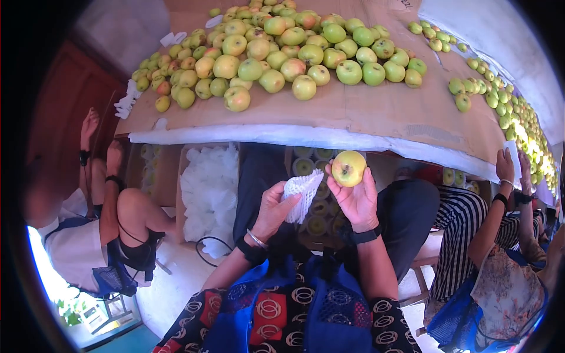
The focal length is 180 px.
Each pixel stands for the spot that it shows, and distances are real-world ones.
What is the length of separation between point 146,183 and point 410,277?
143.8cm

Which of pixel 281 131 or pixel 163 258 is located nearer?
pixel 281 131

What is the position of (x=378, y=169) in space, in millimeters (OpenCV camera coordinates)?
(366, -60, 778)

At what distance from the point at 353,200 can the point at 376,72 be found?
0.326m

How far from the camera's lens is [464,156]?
36.4cm

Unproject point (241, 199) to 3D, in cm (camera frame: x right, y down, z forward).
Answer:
(-15.5, 4.5, 46.5)

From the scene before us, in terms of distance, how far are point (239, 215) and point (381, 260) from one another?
0.357m

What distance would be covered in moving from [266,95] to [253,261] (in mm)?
393

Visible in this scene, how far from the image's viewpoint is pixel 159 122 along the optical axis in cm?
44.4

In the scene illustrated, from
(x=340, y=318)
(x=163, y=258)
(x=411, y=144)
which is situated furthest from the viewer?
(x=163, y=258)

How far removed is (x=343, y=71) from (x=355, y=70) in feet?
0.105

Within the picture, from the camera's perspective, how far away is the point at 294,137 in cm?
40.8

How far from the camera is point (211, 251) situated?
0.500m

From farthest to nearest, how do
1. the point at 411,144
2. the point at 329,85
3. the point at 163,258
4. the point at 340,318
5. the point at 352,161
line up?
the point at 163,258, the point at 329,85, the point at 411,144, the point at 352,161, the point at 340,318

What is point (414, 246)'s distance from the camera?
30.9 centimetres

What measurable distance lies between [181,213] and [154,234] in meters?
0.169

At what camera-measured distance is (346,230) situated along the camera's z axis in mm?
369

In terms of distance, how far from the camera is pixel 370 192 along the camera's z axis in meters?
0.303

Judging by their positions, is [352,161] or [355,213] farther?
[355,213]

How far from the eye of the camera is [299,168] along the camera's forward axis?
0.698m

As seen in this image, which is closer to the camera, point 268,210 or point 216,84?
point 268,210

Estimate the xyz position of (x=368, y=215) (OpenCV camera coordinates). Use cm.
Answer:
(12.8, 6.2, 31.5)

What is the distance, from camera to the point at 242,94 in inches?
14.63
